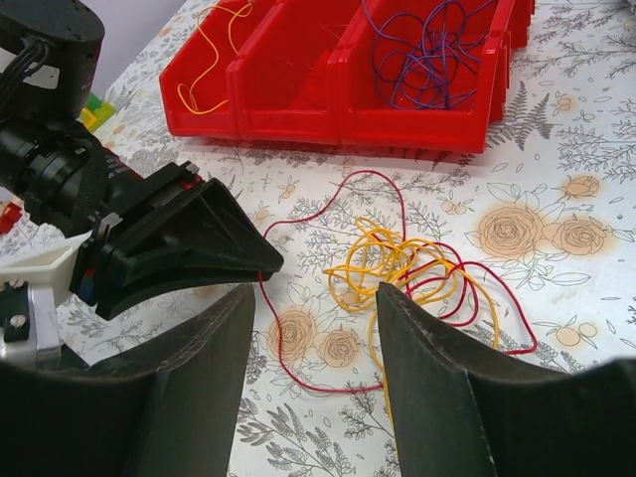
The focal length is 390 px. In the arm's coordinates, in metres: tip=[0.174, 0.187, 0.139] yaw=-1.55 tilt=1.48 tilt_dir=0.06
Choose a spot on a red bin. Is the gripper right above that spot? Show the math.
Red bin: at (299, 113)
Where the gripper would land: (398, 378)
Gap right in the picture ≈ -0.053 m
Gap up in the picture ≈ 0.227 m
Picture right, in the arm's axes = (cos(yaw), sin(yaw)) = (cos(-1.55), sin(-1.55)) = (0.021, -1.000)
Picture up, in the arm's axes = (-sin(yaw), cos(yaw)) = (1.000, 0.021)
Move = gap right × picture right + gap up × picture up = -0.053 × (0.021, -1.000) + 0.227 × (1.000, 0.021) = (0.226, 0.058) m
Goal = tip + move = (0.174, 0.187) + (0.226, 0.058) = (0.400, 0.245) m
Distance to move = √(0.226² + 0.058²) = 0.233 m
Lined up (within 0.02 m)? 0.233 ≥ 0.02, so no
